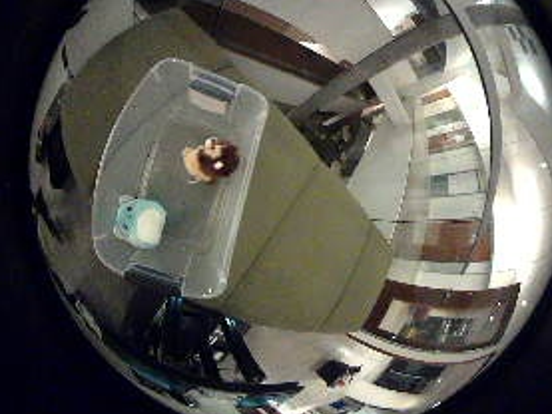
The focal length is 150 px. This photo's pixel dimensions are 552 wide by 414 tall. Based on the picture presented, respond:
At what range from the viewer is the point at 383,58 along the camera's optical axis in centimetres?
187.7

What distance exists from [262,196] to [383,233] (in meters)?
2.551

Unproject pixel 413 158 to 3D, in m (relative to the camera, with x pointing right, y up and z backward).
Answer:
(3.286, 0.987, -2.498)

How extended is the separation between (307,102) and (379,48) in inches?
128.10

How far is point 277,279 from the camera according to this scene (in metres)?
0.569

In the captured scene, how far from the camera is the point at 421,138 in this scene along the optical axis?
2589 millimetres

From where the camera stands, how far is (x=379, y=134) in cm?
410.0

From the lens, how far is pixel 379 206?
8.485ft

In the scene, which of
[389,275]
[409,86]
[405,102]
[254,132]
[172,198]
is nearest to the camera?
[254,132]

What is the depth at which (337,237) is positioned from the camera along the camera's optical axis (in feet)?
2.275

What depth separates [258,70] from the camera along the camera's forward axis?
10.352 feet

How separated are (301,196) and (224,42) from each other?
15.351ft

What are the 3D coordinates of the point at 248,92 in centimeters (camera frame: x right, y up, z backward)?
(-7.5, 25.6, -27.8)

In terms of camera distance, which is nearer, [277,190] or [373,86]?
[277,190]

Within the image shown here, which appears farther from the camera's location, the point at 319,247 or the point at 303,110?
the point at 303,110

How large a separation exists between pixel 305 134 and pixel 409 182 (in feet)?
13.362

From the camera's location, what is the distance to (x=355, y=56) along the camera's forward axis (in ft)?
7.472

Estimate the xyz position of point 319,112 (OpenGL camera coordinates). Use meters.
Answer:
(1.792, 3.948, -5.243)

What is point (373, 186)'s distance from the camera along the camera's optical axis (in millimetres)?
3036

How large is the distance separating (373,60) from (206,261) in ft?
16.566

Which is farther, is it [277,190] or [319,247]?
[319,247]

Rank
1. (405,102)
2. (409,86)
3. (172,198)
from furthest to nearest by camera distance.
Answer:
(405,102) → (409,86) → (172,198)

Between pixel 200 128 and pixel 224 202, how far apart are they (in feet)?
0.782
